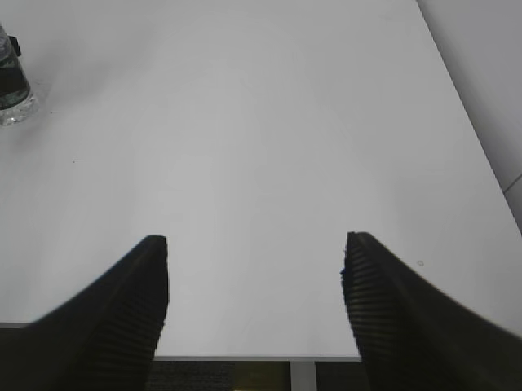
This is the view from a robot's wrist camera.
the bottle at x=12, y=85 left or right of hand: Left
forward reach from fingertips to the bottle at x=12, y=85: 328 mm
